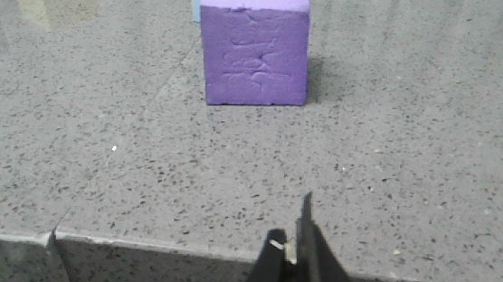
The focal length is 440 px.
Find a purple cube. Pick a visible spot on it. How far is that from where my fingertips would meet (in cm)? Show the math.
Where the fingertips would meet: pixel (298, 261), depth ≈ 11.7 cm
Purple cube: pixel (254, 14), depth ≈ 23.4 cm
Ahead = object depth - fingertip depth = 23.4 - 11.7 = 11.7 cm
Right of the fingertips ≈ -2.0 cm
Down from the fingertips ≈ -9.7 cm
Total distance = sqrt(ahead^2 + right^2 + down^2) = sqrt(11.7^2 + (-2.0)^2 + (-9.7)^2) = 15.3 cm
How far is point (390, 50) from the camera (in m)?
0.337
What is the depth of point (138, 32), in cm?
34.5
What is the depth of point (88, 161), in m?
0.219
